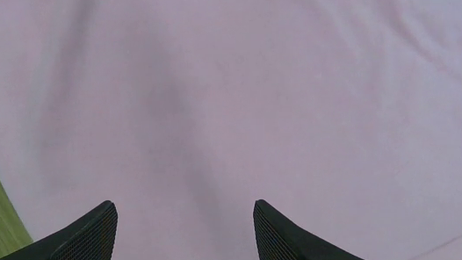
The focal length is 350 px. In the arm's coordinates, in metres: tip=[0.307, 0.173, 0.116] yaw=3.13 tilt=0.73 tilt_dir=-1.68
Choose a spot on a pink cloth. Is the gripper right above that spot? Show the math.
Pink cloth: pixel (183, 86)
Going straight down, the gripper lands at: (177, 170)
Gap right in the picture ≈ 0.005 m
Gap up in the picture ≈ 0.057 m
Picture right, in the arm's axes = (cos(yaw), sin(yaw)) = (cos(3.13), sin(3.13)) = (-1.000, 0.012)
Picture up, in the arm's axes = (-sin(yaw), cos(yaw)) = (-0.012, -1.000)
Move = gap right × picture right + gap up × picture up = 0.005 × (-1.000, 0.012) + 0.057 × (-0.012, -1.000) = (-0.006, -0.057) m
New position = tip + move = (0.307, 0.173) + (-0.006, -0.057) = (0.301, 0.116) m
Length of the move = √((-0.006)² + (-0.057)²) = 0.057 m
Lined up (within 0.02 m)? 0.057 ≥ 0.02, so no
